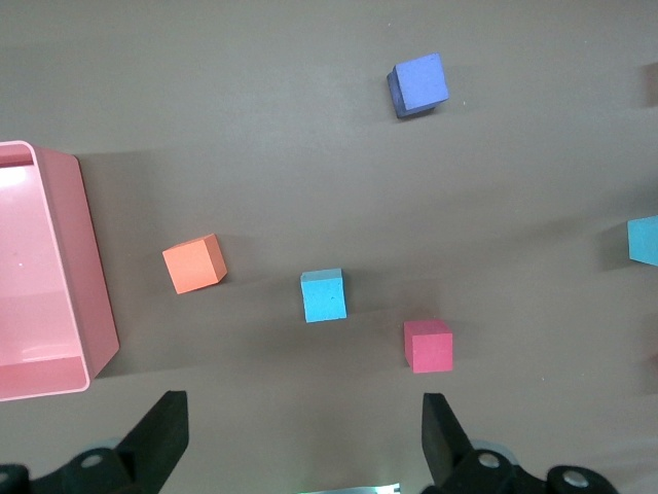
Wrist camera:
Query: Depth to the red cube at <428, 344>, please. In centimetres, please. A rough figure will do.
Result: 57 centimetres
Query: Which one is less deep in the scene, point <313, 115> or point <562, 423>?
Result: Point <313, 115>
Query: From the camera's point of view, is the blue block at <323, 294> more than 23 centimetres away?
Result: Yes
Query: Let me know the depth of point <52, 283>. In centimetres, please. A rough figure will do.
Result: 59 centimetres
Query: Distance from camera to the orange cube at <192, 262>: does it exceed 130 centimetres?
Result: No
Query: Estimate the real-world distance between the blue block at <323, 294> and the red cube at <428, 344>. In centimetres, please. A rough figure will do.
Result: 17 centimetres
Query: Can you tell me which is farther away, point <595, 453> or point <397, 113>?
Result: Point <595, 453>
